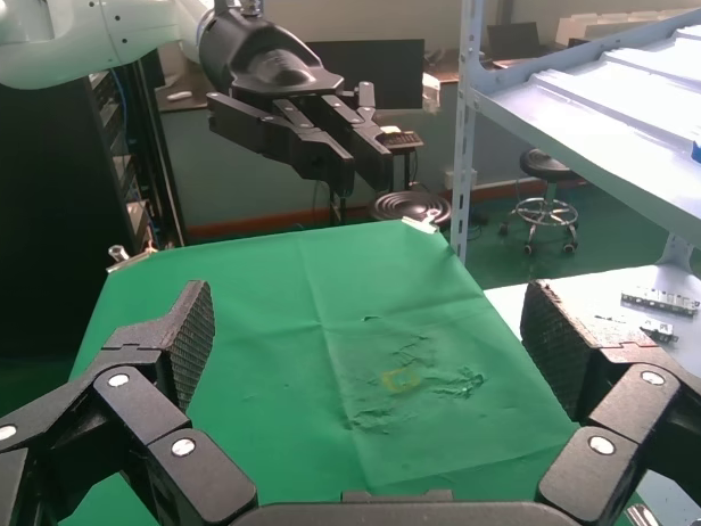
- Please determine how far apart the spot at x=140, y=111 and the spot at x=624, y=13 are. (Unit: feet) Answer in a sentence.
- Measured in 3D, the distance from the spot at x=140, y=111 to the spot at x=624, y=13 is 9.0ft.
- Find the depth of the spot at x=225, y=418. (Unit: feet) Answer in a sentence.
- Judging by eye, the spot at x=225, y=418 is 2.0ft from the camera.
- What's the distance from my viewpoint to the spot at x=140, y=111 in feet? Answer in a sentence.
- The estimated depth of the spot at x=140, y=111 from the camera is 6.7ft.
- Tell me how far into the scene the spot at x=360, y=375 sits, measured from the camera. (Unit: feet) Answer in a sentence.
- Looking through the camera, the spot at x=360, y=375 is about 2.2ft away.
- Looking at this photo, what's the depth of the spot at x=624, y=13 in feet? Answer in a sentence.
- The camera sees the spot at x=624, y=13 at a depth of 9.6ft.
